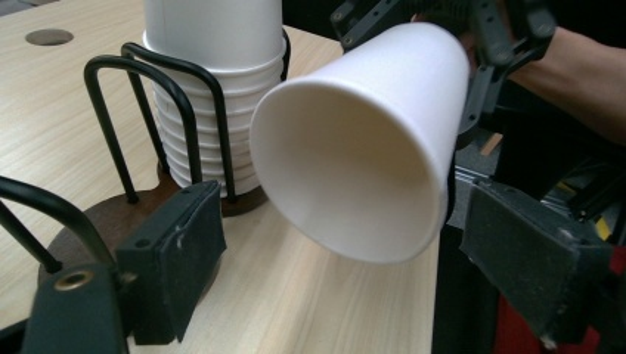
Tell which is farther away: the surface at [186, 22] or the surface at [278, 58]. -> The surface at [278, 58].
How far does the camera sit from the surface at [73, 43]? I need it in m. -> 0.410 meters.
What is the distance between the camera and the surface at [207, 148]? I need it in m. -> 0.221 meters.
Give me the depth of the surface at [318, 303]. I need it in m. -> 0.227 meters.
Give an estimate of the distance between the surface at [112, 37] and the surface at [73, 43]. I need it in m. -> 0.048 meters.
Estimate depth: the surface at [228, 106]. I need it in m. -> 0.199 meters.
From this vantage point, how far off is the surface at [112, 37]? I need it in m. -> 0.436 meters.
